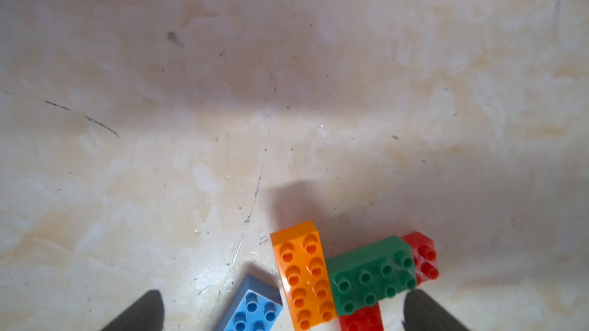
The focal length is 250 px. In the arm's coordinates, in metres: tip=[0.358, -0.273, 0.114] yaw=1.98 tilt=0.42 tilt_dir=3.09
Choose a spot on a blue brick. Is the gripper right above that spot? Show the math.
Blue brick: at (251, 314)
Spot straight below the gripper: (256, 219)
Offset right in the image: about -0.008 m
Offset up in the image: about -0.063 m
Image right, in the arm's axes = (cos(yaw), sin(yaw)) = (cos(1.98), sin(1.98)) = (-0.398, 0.917)
Image up, in the arm's axes = (-sin(yaw), cos(yaw)) = (-0.917, -0.398)
Move = offset right * image right + offset up * image up = -0.008 * (-0.398, 0.917) + (-0.063) * (-0.917, -0.398) = (0.061, 0.018) m
Target = tip + move = (0.358, -0.273) + (0.061, 0.018) = (0.419, -0.255) m
Length of the move = sqrt(0.061^2 + 0.018^2) = 0.064 m
Lined up (within 0.02 m)? 0.064 >= 0.02, so no
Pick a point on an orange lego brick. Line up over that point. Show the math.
Orange lego brick: at (297, 241)
Spot straight below the gripper: (256, 219)
Offset right in the image: about 0.022 m
Offset up in the image: about -0.004 m
Image right, in the arm's axes = (cos(yaw), sin(yaw)) = (cos(1.98), sin(1.98)) = (-0.398, 0.917)
Image up, in the arm's axes = (-sin(yaw), cos(yaw)) = (-0.917, -0.398)
Move = offset right * image right + offset up * image up = 0.022 * (-0.398, 0.917) + (-0.004) * (-0.917, -0.398) = (-0.005, 0.022) m
Target = tip + move = (0.358, -0.273) + (-0.005, 0.022) = (0.353, -0.251) m
Length of the move = sqrt((-0.005)^2 + 0.022^2) = 0.023 m
Lined up already (within 0.02 m)? 0.023 >= 0.02, so no
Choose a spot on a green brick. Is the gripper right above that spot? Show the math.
Green brick: at (371, 273)
Spot straight below the gripper: (256, 219)
Offset right in the image: about 0.076 m
Offset up in the image: about -0.030 m
Image right, in the arm's axes = (cos(yaw), sin(yaw)) = (cos(1.98), sin(1.98)) = (-0.398, 0.917)
Image up, in the arm's axes = (-sin(yaw), cos(yaw)) = (-0.917, -0.398)
Move = offset right * image right + offset up * image up = 0.076 * (-0.398, 0.917) + (-0.030) * (-0.917, -0.398) = (-0.003, 0.082) m
Target = tip + move = (0.358, -0.273) + (-0.003, 0.082) = (0.355, -0.191) m
Length of the move = sqrt((-0.003)^2 + 0.082^2) = 0.082 m
Lined up (within 0.02 m)? 0.082 >= 0.02, so no
